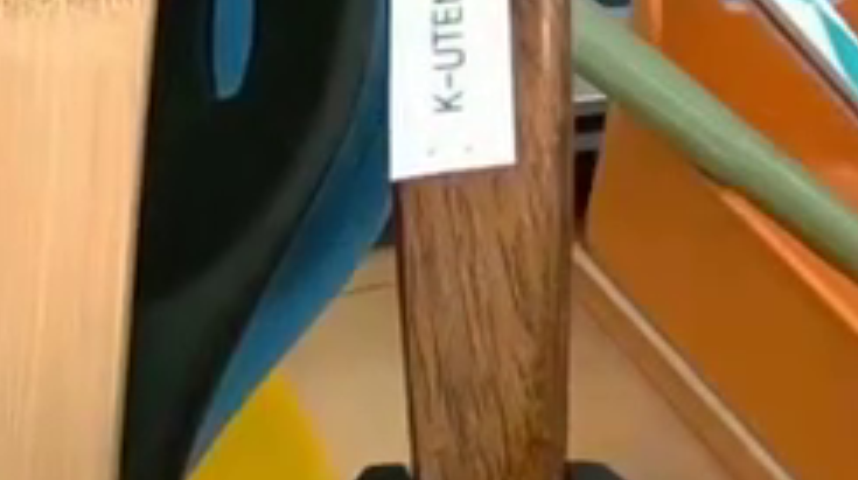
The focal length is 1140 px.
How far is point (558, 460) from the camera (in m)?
0.098
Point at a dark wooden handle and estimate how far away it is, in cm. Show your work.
Pixel: (485, 247)
Endpoints: (414, 436), (565, 436)
Apparent span = 565 - 414 = 151 px
Physical span: about 1.3 cm
Depth = focal length * physical span / apparent span = 1140 * 1.3 / 151 = 9.8 cm
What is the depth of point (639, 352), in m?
0.247
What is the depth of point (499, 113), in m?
0.104
